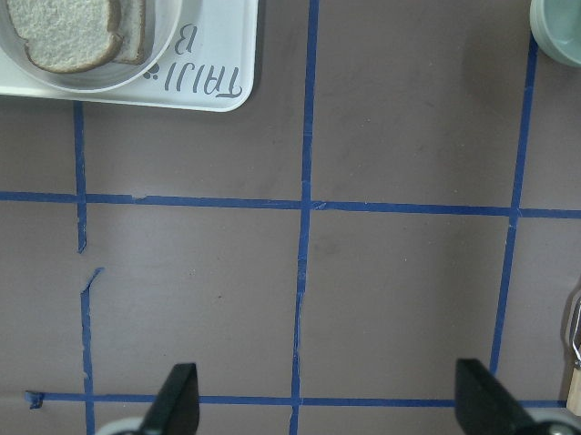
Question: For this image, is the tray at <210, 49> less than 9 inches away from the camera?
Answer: No

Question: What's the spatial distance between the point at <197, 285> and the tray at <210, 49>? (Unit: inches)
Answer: About 10.0 inches, straight-line.

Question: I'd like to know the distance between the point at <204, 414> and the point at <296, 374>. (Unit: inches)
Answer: Looks like 4.8 inches.

